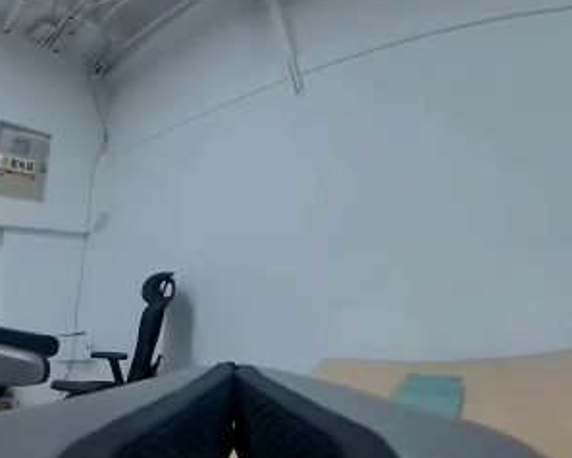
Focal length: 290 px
The camera sees the spot at pixel (43, 176) at a depth of 163cm.
Looking through the camera, the framed wall notice at (18, 158) is about 147cm away.
The segment joining the framed wall notice at (18, 158) and the spot at pixel (151, 258) has a length of 120cm.
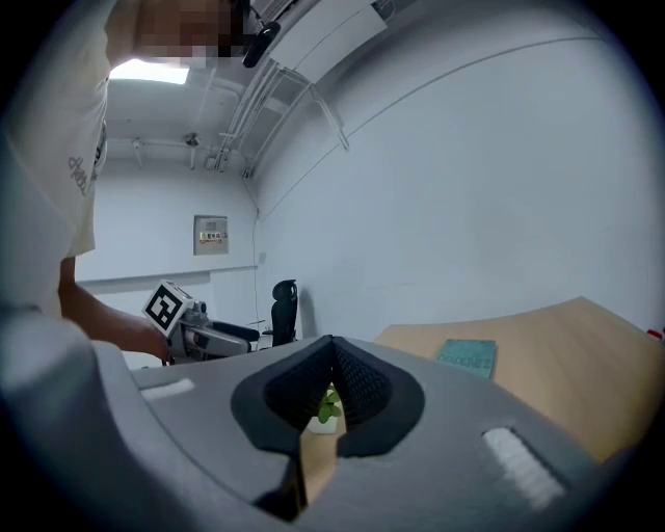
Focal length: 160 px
The camera sees the spot at pixel (280, 167) at a depth of 167cm.
Looking through the camera, the spot at pixel (361, 169) is about 96cm away.
The segment joining the spot at pixel (238, 290) and the spot at pixel (365, 239) has a length of 177cm.
